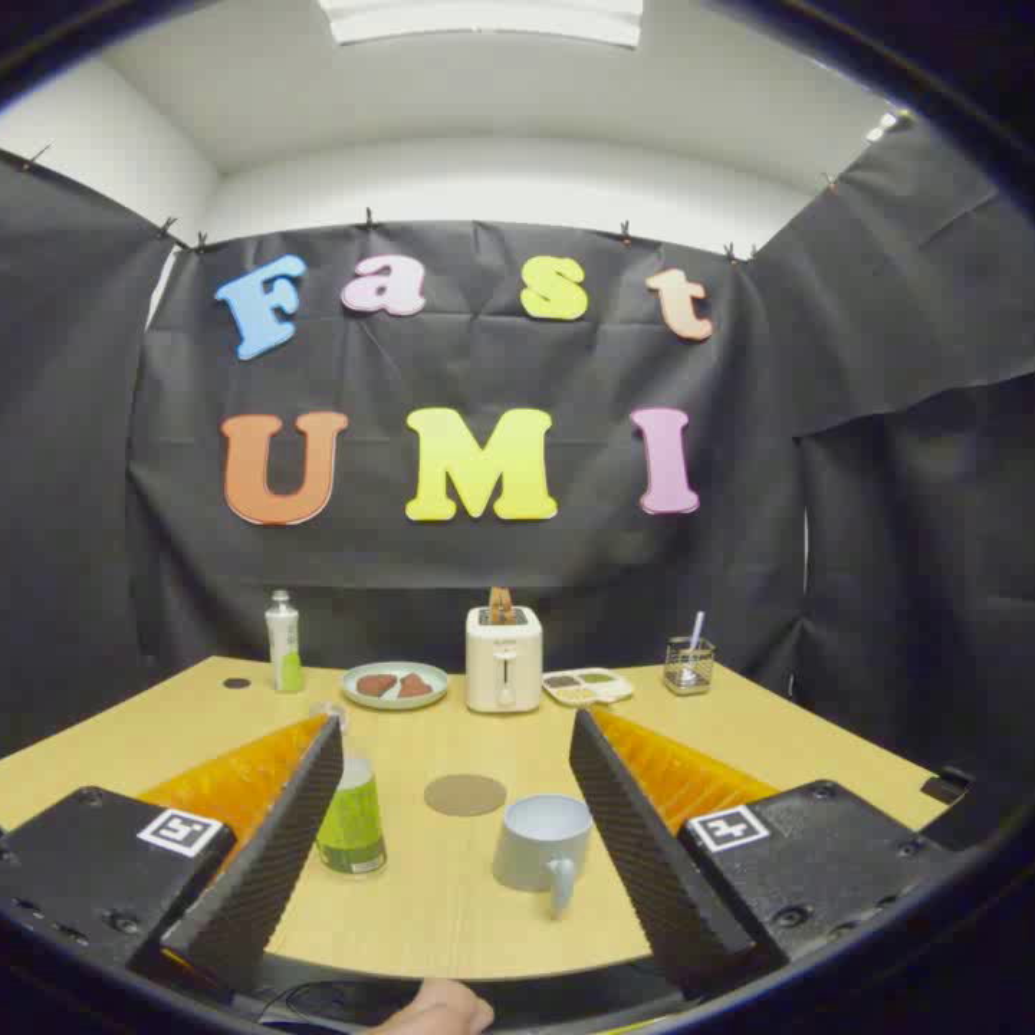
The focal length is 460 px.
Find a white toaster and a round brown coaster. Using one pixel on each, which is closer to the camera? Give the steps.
White toaster: pixel (503, 659), depth ≈ 69.7 cm
Round brown coaster: pixel (465, 795), depth ≈ 43.3 cm
Comparison: 43.3 < 69.7
Answer: round brown coaster
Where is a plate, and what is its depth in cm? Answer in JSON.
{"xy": [396, 686], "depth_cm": 79.3}
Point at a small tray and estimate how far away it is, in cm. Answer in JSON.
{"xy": [588, 687], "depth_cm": 76.3}
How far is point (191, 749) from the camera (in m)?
0.474
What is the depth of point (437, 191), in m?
1.084
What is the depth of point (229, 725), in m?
0.578
